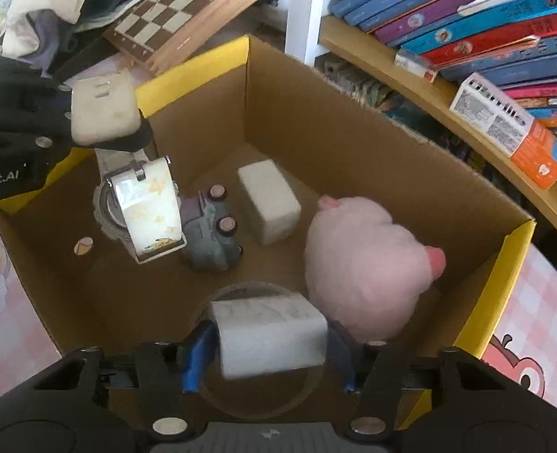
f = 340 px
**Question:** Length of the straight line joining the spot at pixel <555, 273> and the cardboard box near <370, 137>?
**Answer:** 10.9 inches

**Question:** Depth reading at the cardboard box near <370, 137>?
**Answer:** 8.3 inches

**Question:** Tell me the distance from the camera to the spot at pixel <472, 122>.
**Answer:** 12.4 inches

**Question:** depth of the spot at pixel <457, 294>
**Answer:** 8.3 inches

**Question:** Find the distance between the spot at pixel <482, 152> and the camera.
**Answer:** 12.5 inches

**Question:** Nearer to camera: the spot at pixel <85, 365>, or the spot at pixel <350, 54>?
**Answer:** the spot at pixel <85, 365>

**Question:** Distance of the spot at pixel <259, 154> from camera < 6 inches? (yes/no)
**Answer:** no

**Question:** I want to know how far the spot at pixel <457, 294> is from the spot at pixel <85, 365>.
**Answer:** 8.9 inches

